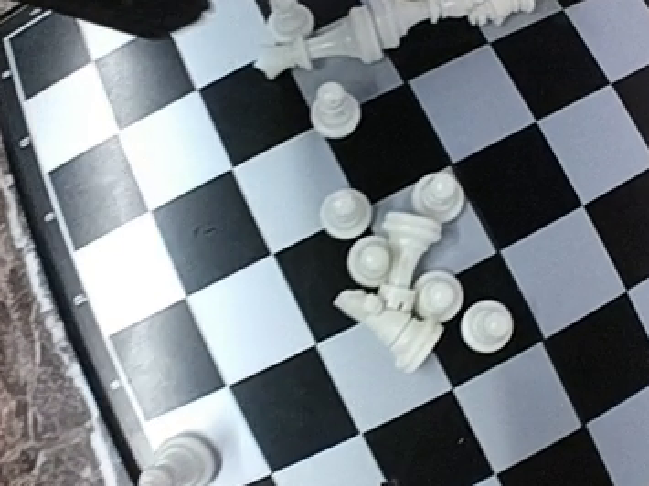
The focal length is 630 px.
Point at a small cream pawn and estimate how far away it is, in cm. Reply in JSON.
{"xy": [487, 327], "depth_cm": 18.2}
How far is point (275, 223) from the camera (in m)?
0.199
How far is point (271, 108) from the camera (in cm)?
20.6
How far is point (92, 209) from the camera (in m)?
0.205
